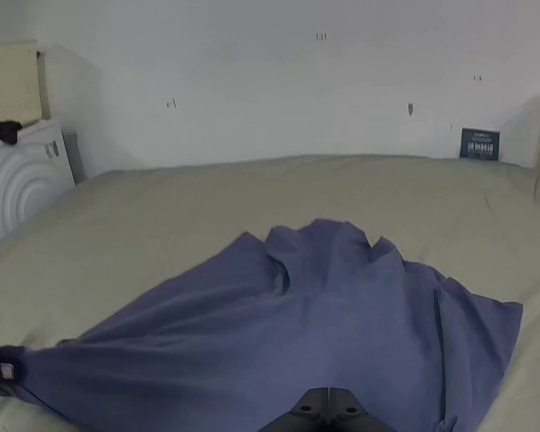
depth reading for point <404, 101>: 40 inches
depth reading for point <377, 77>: 40 inches
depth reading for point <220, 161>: 50 inches
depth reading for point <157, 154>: 52 inches
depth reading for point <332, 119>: 44 inches
